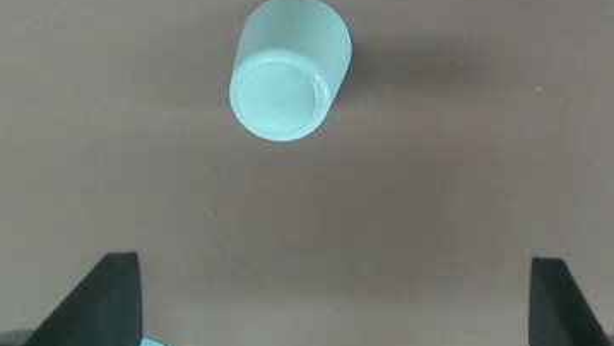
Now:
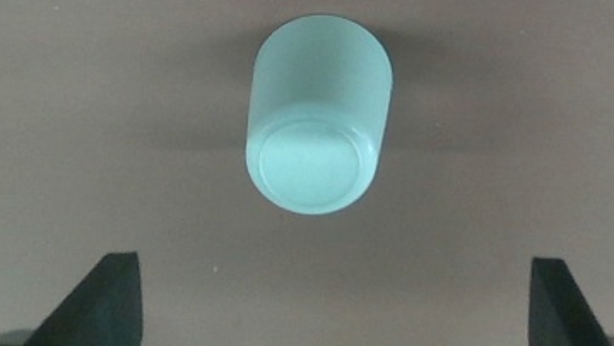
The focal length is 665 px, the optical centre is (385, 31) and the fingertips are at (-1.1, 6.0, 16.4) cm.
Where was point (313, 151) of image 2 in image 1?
[281, 86]
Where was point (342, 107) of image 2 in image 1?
[306, 55]
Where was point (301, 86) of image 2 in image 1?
[274, 38]
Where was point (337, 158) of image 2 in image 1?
[300, 92]
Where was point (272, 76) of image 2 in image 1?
[252, 35]
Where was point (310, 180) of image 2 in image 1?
[278, 108]
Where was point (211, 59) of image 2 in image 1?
[204, 30]
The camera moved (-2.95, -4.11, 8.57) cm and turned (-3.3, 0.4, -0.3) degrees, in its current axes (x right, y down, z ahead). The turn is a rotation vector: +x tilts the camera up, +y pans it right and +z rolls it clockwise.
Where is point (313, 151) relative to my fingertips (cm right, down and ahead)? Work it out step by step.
Same point in image 1: (281, 86)
Lens distortion: small
Without the rotation = (281, 86) rotated by (3.3, -0.4, 0.3) degrees = (276, 47)
Shift in y = 47 - 151 = -104 px
Pixels from centre = 47 - 31 = 16 px
Depth = (focal length * move down - pixels from centre * move ahead) / shift = (665 * (-4.11) - 16 * 8.57) / (-104) = (-2733.15 - 137.12) / (-104) = -2870.27 / (-104) = 27.6 cm
Right of the camera = (x - centre x) * depth / focal length = (313 - 385) * 27.6 / 665 = -3.0 cm
Down from the camera = (y - centre y) * depth / focal length = (151 - 31) * 27.6 / 665 = 5.0 cm
Offset = (right, down, depth) - fingertips = (-3.0, 5.0, 27.6) - (-1.1, 6.0, 16.4) = (-1.9, -1.0, 11.2) cm
Would the fingertips close on that exact spot? no
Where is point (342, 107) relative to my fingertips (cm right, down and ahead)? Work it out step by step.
Same point in image 1: (306, 55)
Lens distortion: small
Without the rotation = (306, 55) rotated by (3.3, -0.4, 0.3) degrees = (301, 16)
Shift in y = 16 - 107 = -91 px
Pixels from centre = 16 - 31 = -15 px
Depth = (focal length * move down - pixels from centre * move ahead) / shift = (665 * (-4.11) - (-15) * 8.57) / (-91) = (-2733.15 - (-128.55)) / (-91) = -2604.6 / (-91) = 28.6 cm
Right of the camera = (x - centre x) * depth / focal length = (342 - 385) * 28.6 / 665 = -1.8 cm
Down from the camera = (y - centre y) * depth / focal length = (107 - 31) * 28.6 / 665 = 3.3 cm
Offset = (right, down, depth) - fingertips = (-1.8, 3.3, 28.6) - (-1.1, 6.0, 16.4) = (-0.7, -2.7, 12.2) cm
Would the fingertips close on that exact spot? no
